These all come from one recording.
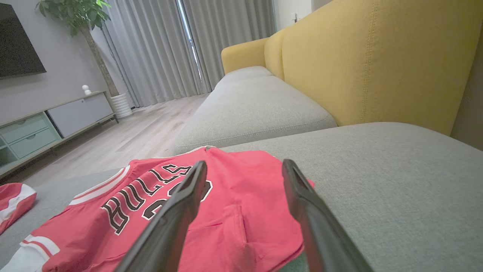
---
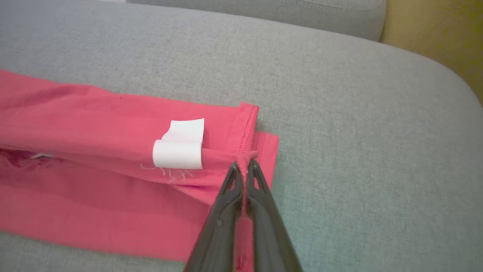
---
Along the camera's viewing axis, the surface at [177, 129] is 137 mm out.
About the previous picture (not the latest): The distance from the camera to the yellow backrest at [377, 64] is 447 mm.
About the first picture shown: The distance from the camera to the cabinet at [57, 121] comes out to 1864 mm.
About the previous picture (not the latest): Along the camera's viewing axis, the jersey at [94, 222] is 226 mm out.
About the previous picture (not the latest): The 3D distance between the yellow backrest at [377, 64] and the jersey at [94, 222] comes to 640 mm.
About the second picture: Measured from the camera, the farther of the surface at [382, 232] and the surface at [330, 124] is the surface at [330, 124].
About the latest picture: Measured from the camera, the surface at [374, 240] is 151 mm away.
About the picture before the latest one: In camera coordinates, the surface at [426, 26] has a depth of 393 mm.
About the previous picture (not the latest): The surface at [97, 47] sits 2813 mm from the camera.
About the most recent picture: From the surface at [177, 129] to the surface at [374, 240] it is 183 mm.
